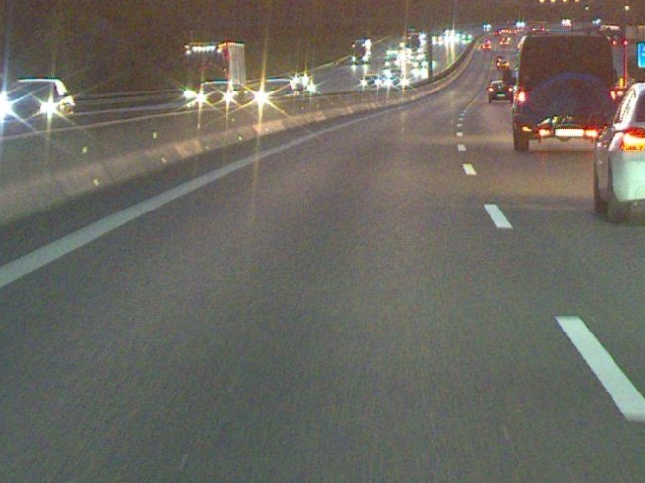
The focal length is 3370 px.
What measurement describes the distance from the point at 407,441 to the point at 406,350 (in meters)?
4.71

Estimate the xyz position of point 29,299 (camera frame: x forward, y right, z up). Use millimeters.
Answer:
(22746, -1969, -388)

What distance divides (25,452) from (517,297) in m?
9.80

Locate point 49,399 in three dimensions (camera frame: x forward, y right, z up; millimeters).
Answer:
(15946, -1280, -737)

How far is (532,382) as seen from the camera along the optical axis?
1688 centimetres

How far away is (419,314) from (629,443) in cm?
746

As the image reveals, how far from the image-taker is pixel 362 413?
15.3 metres

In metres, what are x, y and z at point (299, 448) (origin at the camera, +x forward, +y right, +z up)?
(13.95, -0.09, -0.85)

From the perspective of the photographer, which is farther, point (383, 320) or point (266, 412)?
point (383, 320)

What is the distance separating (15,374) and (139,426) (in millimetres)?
2620

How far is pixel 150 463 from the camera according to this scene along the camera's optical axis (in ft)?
43.8

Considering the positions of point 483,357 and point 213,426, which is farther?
point 483,357

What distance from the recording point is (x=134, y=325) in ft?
67.5

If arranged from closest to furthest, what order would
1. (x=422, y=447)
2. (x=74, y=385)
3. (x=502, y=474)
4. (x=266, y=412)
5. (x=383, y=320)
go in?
1. (x=502, y=474)
2. (x=422, y=447)
3. (x=266, y=412)
4. (x=74, y=385)
5. (x=383, y=320)

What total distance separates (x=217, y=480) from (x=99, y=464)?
2.33ft

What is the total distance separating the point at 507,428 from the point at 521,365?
3.20 meters

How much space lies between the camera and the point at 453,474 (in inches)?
513

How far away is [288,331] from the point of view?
786 inches

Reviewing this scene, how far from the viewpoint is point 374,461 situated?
1350 cm

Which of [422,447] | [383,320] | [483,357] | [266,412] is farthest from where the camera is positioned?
[383,320]

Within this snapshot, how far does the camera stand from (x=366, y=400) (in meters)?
16.1

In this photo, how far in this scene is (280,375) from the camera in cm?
1729

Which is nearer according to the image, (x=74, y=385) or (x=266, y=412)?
(x=266, y=412)
